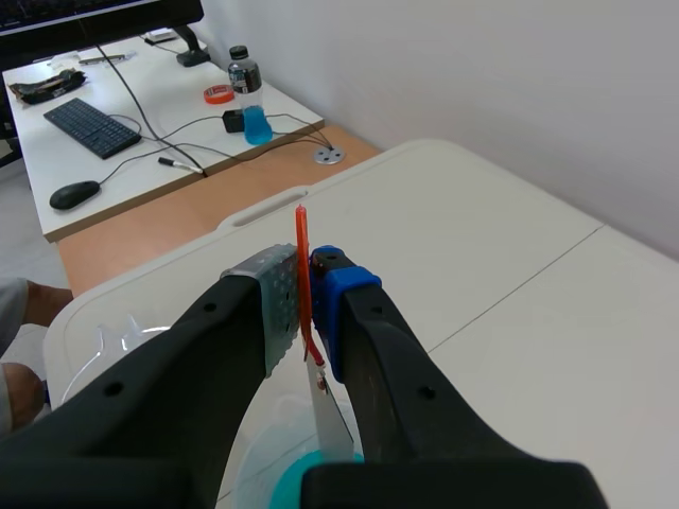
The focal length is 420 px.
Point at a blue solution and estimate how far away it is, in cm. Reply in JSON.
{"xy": [258, 129], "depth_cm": 100.3}
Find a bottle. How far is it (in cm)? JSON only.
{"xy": [244, 69], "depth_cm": 88.5}
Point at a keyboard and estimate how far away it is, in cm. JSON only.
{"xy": [104, 137], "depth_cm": 106.2}
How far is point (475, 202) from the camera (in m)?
0.505
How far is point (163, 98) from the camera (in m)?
1.238
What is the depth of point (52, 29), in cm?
105.4
